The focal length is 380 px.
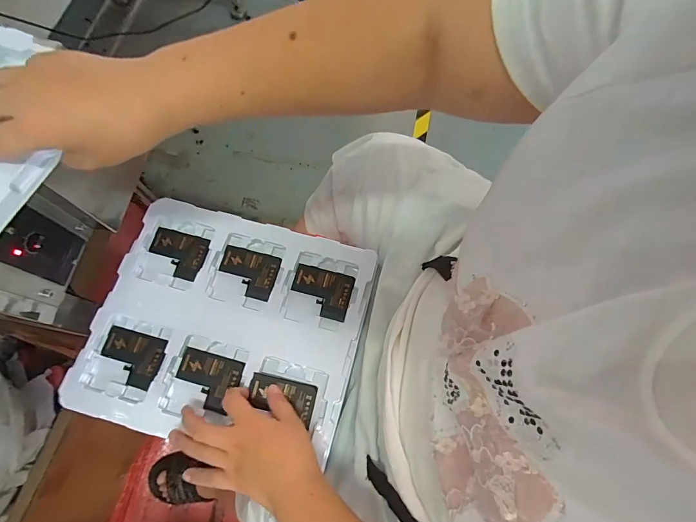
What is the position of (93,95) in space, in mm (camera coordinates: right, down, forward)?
(-160, -104, 239)

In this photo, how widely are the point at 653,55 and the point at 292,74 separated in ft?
0.625

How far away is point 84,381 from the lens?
1.452 ft

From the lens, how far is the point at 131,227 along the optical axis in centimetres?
100.7

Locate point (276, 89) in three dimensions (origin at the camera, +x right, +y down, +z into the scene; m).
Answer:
(-0.049, -0.116, 0.257)

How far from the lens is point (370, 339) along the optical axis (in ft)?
1.493

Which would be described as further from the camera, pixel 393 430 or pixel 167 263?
pixel 167 263

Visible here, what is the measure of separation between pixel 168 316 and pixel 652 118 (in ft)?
1.587

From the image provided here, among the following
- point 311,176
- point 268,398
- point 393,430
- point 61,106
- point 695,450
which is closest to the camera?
point 695,450

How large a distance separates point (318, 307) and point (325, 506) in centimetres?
22.2

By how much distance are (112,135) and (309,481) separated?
314 mm

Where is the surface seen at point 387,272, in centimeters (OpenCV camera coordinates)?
(5.0, 1.4, 48.0)

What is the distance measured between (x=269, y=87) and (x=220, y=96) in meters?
0.034

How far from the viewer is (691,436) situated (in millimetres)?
135

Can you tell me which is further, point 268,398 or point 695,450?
point 268,398

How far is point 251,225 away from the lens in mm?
517

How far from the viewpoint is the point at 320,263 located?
0.501 metres

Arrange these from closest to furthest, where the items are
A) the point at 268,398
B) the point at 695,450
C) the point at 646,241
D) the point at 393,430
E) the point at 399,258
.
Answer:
the point at 695,450
the point at 646,241
the point at 393,430
the point at 268,398
the point at 399,258

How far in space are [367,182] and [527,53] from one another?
40.6cm

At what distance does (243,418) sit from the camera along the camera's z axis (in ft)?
1.255

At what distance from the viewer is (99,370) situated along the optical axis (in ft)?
1.477

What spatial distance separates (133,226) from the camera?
1.010 metres

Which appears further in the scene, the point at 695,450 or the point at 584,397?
the point at 584,397
